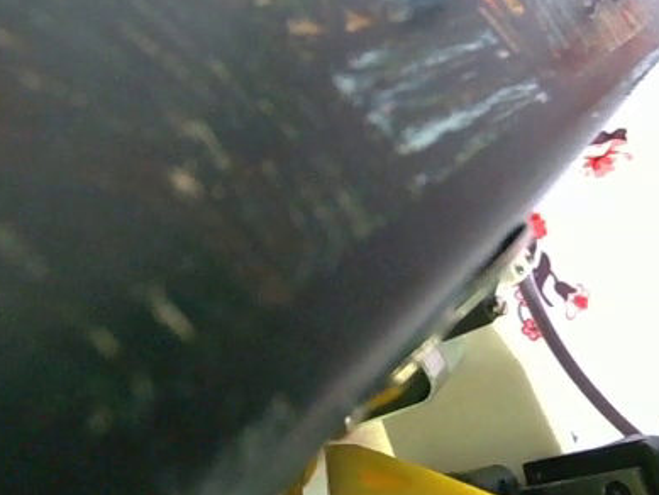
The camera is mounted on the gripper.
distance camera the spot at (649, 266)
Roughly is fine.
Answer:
56 centimetres
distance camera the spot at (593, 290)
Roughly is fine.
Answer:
58 centimetres
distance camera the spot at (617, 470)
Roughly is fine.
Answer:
15 centimetres
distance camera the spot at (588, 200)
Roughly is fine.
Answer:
56 centimetres
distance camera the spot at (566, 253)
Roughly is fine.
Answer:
58 centimetres
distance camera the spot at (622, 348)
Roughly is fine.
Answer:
58 centimetres
